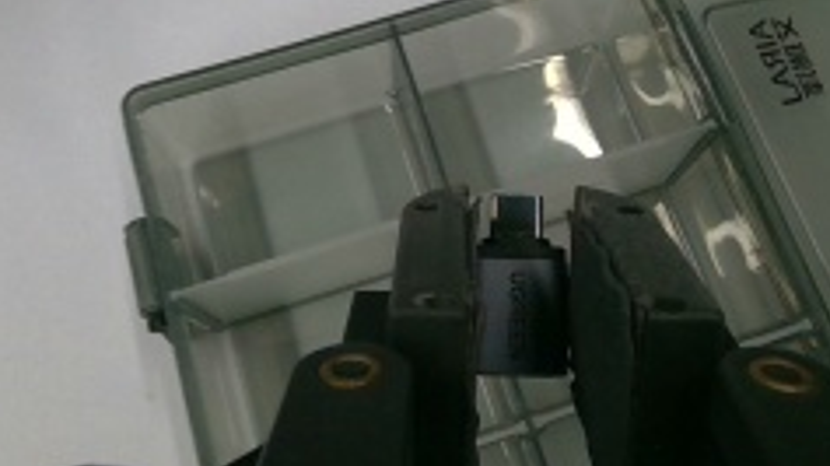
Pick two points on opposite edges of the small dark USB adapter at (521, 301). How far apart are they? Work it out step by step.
Actual size ≈ 2.2 cm
Endpoints: (521, 197), (521, 373)
Size in the image = 373 − 197 = 176 px
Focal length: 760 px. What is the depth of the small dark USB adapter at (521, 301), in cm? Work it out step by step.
Depth = focal length × actual size / size in the image = 760 × 2.2 / 176 = 9.5 cm
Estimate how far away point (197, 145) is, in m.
0.20
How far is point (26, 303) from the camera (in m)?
0.20
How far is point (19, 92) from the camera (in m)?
0.22
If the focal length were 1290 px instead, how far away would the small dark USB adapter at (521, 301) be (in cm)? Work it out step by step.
Depth = focal length × actual size / size in the image = 1290 × 2.2 / 176 = 16.1 cm
